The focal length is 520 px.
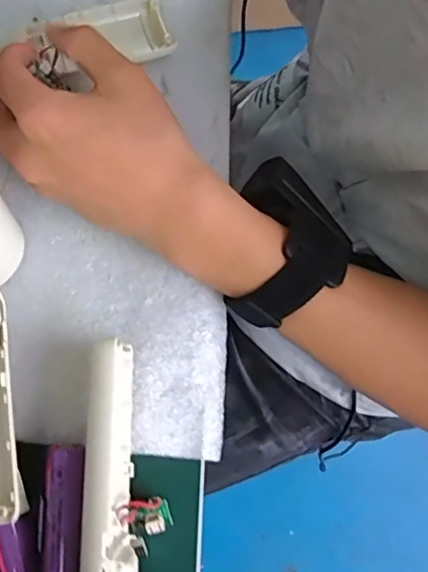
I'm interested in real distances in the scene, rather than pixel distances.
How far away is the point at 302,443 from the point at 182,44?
337 mm

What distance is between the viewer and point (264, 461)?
18.73 inches

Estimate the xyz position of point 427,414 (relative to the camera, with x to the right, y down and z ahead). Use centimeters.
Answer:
(10.7, 6.4, 28.7)

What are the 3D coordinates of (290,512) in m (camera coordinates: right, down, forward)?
(0.127, 0.392, 0.960)

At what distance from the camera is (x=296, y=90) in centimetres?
41.8

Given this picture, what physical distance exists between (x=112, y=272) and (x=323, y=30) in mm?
180

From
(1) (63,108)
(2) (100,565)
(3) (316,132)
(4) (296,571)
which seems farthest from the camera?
(4) (296,571)

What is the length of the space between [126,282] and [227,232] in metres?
0.07

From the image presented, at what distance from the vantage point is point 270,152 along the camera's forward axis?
396 mm

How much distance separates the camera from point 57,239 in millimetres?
282

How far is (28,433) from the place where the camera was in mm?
254

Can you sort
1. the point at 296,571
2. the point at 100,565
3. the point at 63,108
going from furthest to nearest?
the point at 296,571
the point at 63,108
the point at 100,565

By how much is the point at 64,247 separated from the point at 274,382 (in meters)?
0.24

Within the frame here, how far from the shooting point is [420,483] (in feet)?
3.24

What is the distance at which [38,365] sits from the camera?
260 millimetres

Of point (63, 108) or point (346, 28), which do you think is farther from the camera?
point (346, 28)

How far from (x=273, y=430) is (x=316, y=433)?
40mm

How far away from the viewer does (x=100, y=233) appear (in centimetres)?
28.7

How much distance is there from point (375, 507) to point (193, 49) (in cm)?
88.3

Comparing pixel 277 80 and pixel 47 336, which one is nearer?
pixel 47 336

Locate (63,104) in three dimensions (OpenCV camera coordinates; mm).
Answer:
(-71, -85, 231)

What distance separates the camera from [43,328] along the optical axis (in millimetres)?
267

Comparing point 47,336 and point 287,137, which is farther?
point 287,137
